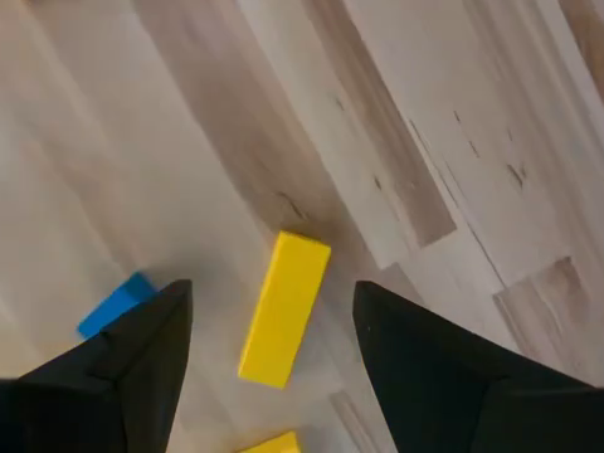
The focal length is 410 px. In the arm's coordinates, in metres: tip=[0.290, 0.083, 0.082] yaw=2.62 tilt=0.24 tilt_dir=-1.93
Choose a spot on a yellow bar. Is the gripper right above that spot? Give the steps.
Yellow bar: at (285, 308)
Where the gripper would land: (272, 250)
Offset right in the picture ≈ 0.006 m
Offset up in the picture ≈ -0.028 m
Picture right, in the arm's axes = (cos(yaw), sin(yaw)) = (cos(2.62), sin(2.62)) = (-0.867, 0.498)
Picture up, in the arm's axes = (-sin(yaw), cos(yaw)) = (-0.498, -0.867)
Move = offset right × picture right + offset up × picture up = 0.006 × (-0.867, 0.498) + (-0.028) × (-0.498, -0.867) = (0.009, 0.027) m
New position = tip + move = (0.290, 0.083) + (0.009, 0.027) = (0.299, 0.110) m
Distance to move = √(0.009² + 0.027²) = 0.028 m
Lined up (within 0.02 m)? 0.028 ≥ 0.02, so no
